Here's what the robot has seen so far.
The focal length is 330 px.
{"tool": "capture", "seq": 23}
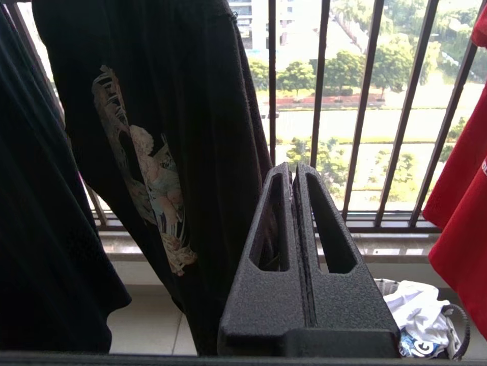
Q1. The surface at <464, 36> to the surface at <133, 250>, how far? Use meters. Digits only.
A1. 1.236

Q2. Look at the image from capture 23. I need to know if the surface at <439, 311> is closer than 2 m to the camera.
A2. Yes

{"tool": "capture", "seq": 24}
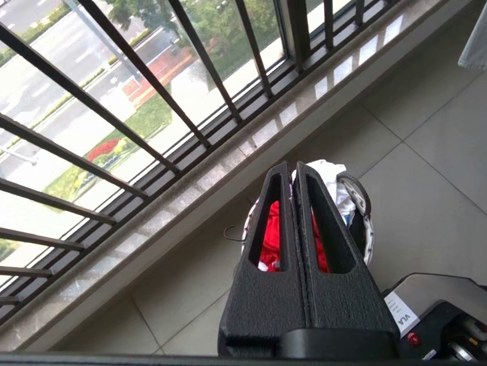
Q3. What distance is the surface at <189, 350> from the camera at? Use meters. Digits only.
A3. 1.244

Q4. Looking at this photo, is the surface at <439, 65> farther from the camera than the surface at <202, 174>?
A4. Yes

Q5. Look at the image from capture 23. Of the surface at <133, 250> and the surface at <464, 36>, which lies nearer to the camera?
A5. surface at <464, 36>

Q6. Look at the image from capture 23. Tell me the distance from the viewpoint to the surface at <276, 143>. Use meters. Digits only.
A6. 1.095

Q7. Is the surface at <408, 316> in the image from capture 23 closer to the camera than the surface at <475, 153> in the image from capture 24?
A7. Yes

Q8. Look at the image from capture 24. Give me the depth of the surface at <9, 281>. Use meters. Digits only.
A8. 1.089

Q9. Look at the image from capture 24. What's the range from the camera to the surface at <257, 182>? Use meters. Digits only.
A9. 1.329

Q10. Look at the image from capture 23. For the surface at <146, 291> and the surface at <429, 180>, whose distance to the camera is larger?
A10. surface at <146, 291>

